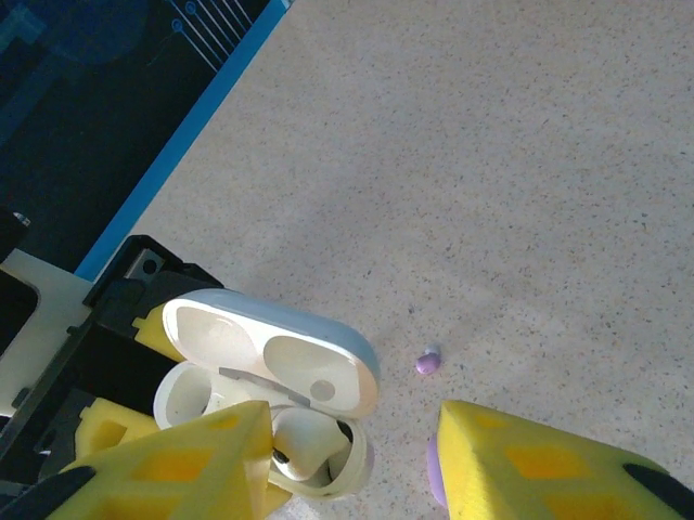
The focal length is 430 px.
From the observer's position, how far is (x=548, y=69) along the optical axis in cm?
46.5

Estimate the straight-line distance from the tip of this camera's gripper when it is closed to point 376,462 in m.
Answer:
0.318

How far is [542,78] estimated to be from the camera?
1.521 ft

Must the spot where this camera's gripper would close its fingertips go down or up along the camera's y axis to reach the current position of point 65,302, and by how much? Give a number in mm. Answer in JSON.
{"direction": "up", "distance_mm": 21}

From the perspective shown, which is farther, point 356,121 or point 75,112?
point 75,112

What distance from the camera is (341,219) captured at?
19.51 inches

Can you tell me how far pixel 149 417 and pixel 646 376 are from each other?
35.1 centimetres

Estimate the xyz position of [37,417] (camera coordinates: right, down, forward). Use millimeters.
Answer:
(-94, 46, 127)

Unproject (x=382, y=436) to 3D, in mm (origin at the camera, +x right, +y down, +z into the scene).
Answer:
(30, 154, 380)

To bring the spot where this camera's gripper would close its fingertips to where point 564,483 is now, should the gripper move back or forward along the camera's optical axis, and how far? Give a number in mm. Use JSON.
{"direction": "back", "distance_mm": 35}

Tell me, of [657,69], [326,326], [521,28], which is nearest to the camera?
[326,326]

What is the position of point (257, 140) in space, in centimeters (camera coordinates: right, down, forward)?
(-13.1, -17.9, 61.1)

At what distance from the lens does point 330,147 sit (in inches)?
21.55

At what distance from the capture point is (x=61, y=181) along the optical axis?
0.620 meters

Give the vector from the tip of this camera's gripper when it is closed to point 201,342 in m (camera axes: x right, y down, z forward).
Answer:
(-0.041, -0.014, 0.020)

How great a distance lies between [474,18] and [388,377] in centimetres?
46.1

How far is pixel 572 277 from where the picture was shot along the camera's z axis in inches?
14.60

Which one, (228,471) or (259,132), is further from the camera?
(259,132)

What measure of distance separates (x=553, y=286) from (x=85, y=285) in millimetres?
354

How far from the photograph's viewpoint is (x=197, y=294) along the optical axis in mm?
109

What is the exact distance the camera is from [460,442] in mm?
76

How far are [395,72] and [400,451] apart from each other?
1.498ft

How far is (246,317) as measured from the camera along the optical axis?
0.332ft

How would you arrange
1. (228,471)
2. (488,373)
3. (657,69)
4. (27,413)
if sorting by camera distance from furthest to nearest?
(657,69) > (488,373) > (27,413) > (228,471)

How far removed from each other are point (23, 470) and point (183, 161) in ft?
1.978

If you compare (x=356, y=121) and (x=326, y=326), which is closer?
(x=326, y=326)

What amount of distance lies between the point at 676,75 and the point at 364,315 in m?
0.382
